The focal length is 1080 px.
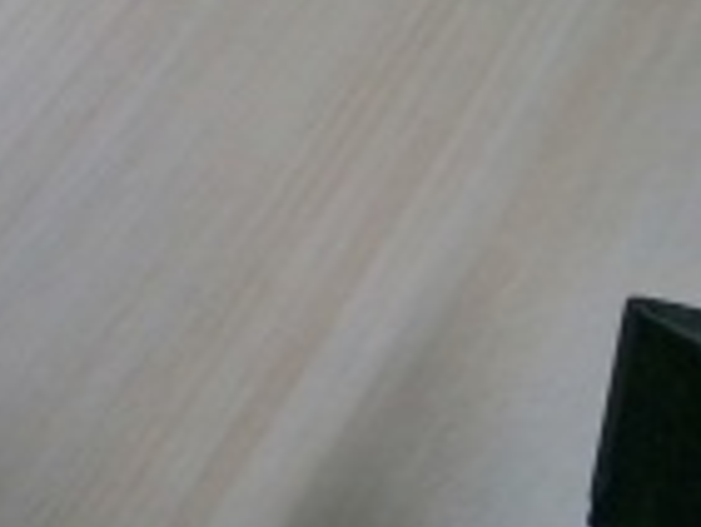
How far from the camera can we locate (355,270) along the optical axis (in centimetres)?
14.3

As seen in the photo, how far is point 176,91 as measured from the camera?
148 millimetres

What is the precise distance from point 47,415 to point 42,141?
3.8 centimetres

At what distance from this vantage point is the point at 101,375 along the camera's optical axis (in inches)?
5.00

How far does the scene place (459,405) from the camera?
0.138 meters

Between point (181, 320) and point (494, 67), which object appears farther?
point (494, 67)

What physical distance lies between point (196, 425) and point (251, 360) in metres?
0.011

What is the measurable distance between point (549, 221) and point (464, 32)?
32mm

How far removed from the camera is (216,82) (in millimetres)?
151

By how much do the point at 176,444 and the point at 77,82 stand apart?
2.09 inches

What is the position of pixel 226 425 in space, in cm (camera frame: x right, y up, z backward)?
(-1.5, -1.9, -12.9)

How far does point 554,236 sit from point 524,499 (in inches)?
1.45

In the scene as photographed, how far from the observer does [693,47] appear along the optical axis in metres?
0.175

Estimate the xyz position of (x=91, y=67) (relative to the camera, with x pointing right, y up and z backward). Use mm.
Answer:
(-36, 27, -147)

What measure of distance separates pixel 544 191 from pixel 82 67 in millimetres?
65

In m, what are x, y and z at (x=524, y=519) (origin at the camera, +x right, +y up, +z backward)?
(0.019, -0.030, -0.134)

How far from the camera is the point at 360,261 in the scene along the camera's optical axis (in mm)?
144

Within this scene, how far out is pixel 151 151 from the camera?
0.143 metres

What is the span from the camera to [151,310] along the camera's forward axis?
0.133 meters
